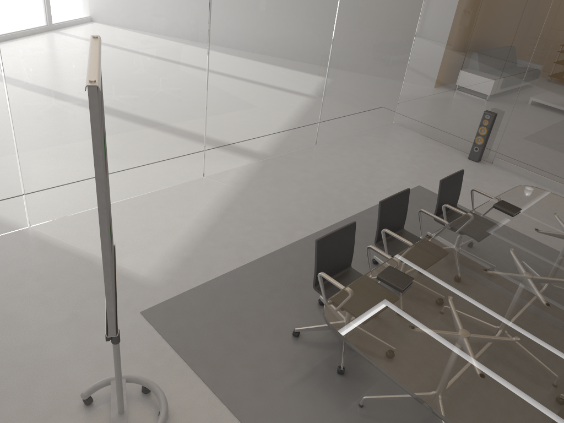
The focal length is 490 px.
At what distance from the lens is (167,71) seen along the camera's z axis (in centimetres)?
460

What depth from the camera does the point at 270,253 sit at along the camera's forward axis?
4.42 metres

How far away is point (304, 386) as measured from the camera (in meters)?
3.20

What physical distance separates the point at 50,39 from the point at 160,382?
269 cm

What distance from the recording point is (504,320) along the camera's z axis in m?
2.89

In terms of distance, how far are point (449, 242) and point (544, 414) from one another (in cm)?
144

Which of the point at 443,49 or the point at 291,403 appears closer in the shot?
the point at 291,403

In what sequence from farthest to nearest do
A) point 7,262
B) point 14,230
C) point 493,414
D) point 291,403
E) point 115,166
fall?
point 115,166 > point 14,230 > point 7,262 > point 291,403 > point 493,414

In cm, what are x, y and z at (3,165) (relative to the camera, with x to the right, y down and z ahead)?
(-225, -37, 394)

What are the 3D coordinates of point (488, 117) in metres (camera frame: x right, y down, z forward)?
(2.78, -1.27, 6.57)

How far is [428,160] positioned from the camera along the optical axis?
22.1ft

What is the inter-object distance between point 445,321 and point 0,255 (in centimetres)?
343

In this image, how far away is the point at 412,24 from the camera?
7.04 metres

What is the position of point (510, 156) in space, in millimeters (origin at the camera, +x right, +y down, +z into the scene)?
(3120, -756, 6674)

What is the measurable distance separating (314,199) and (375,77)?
8.44ft

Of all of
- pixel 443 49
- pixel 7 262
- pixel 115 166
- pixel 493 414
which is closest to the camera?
pixel 493 414

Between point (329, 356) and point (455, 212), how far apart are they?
2.01 metres

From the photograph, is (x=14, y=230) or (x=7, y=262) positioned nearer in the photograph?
(x=7, y=262)

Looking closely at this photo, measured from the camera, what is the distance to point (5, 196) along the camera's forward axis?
406 cm

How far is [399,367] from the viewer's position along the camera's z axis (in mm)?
2476

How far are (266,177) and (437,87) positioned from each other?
125 inches

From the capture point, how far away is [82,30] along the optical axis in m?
3.90
